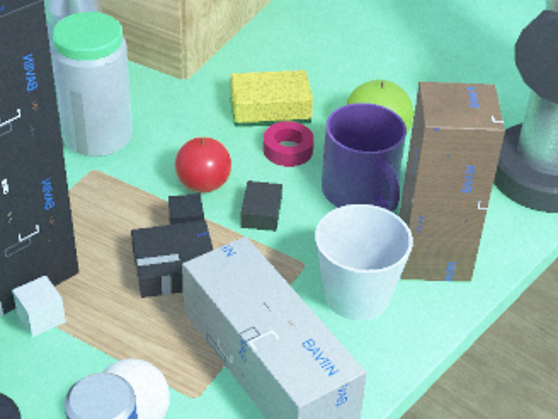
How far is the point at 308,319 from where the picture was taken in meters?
0.967

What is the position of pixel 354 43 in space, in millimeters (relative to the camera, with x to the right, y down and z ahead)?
(97, -213, 1404)

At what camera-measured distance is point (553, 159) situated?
116.0 centimetres

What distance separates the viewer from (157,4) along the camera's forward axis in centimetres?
127.9

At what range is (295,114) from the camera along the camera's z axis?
126.8cm

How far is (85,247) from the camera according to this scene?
1119 mm

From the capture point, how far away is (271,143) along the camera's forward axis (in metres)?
1.221

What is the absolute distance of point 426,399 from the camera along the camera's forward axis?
7.106 feet

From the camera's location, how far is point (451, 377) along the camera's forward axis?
7.246ft

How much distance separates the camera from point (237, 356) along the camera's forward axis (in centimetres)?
97.7
